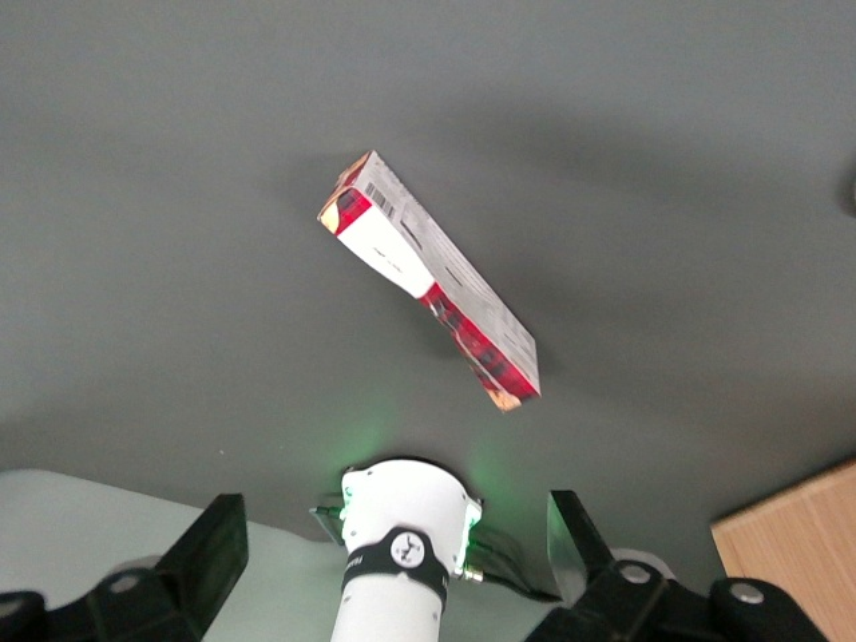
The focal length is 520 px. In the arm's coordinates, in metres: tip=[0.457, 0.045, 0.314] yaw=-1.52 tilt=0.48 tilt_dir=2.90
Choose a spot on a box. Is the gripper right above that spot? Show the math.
Box: at (372, 214)
Going straight down, the gripper lands at: (470, 162)
Gap right in the image ≈ -0.063 m
Gap up in the image ≈ -0.012 m
Image right, in the arm's axes = (cos(yaw), sin(yaw)) = (cos(-1.52), sin(-1.52)) = (0.051, -0.999)
Image up, in the arm's axes = (-sin(yaw), cos(yaw)) = (0.999, 0.051)
Move = gap right × image right + gap up × image up = -0.063 × (0.051, -0.999) + (-0.012) × (0.999, 0.051) = (-0.015, 0.062) m
New position = tip + move = (0.457, 0.045) + (-0.015, 0.062) = (0.442, 0.107) m
Length of the move = √((-0.015)² + 0.062²) = 0.064 m
Lined up (within 0.02 m)? 0.064 ≥ 0.02, so no
